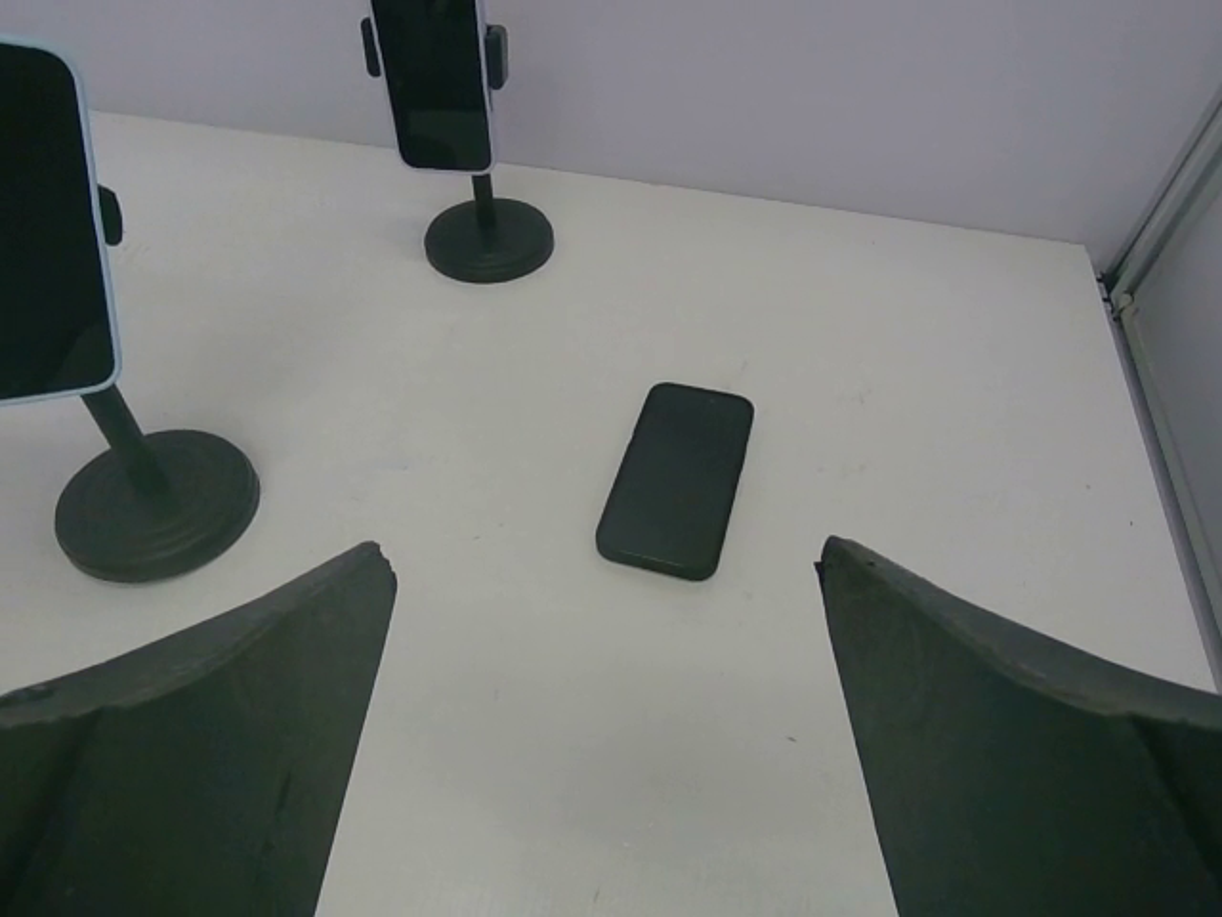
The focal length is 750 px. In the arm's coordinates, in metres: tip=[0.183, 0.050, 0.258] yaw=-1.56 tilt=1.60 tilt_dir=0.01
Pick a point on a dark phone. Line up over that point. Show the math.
Dark phone: at (58, 316)
Spot straight below the gripper: (606, 867)
Error right in the picture ~ -0.255 m
Error up in the picture ~ 0.191 m
Picture right, in the arm's axes = (cos(yaw), sin(yaw)) = (cos(-1.56), sin(-1.56)) = (0.011, -1.000)
Picture up, in the arm's axes = (-sin(yaw), cos(yaw)) = (1.000, 0.011)
Move = error right * picture right + error up * picture up = -0.255 * (0.011, -1.000) + 0.191 * (1.000, 0.011) = (0.188, 0.257) m
Target = tip + move = (0.183, 0.050) + (0.188, 0.257) = (0.371, 0.307) m
Length of the move = sqrt(0.188**2 + 0.257**2) = 0.318 m
Lined up to begin with (within 0.02 m)? 0.318 >= 0.02, so no
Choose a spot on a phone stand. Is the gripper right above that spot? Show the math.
Phone stand: at (163, 501)
Spot straight below the gripper: (606, 867)
Error right in the picture ~ -0.271 m
Error up in the picture ~ 0.194 m
Picture right, in the arm's axes = (cos(yaw), sin(yaw)) = (cos(-1.56), sin(-1.56)) = (0.011, -1.000)
Picture up, in the arm's axes = (-sin(yaw), cos(yaw)) = (1.000, 0.011)
Move = error right * picture right + error up * picture up = -0.271 * (0.011, -1.000) + 0.194 * (1.000, 0.011) = (0.191, 0.273) m
Target = tip + move = (0.183, 0.050) + (0.191, 0.273) = (0.374, 0.323) m
Length of the move = sqrt(0.191**2 + 0.273**2) = 0.333 m
Lined up (within 0.02 m)? 0.333 >= 0.02, so no
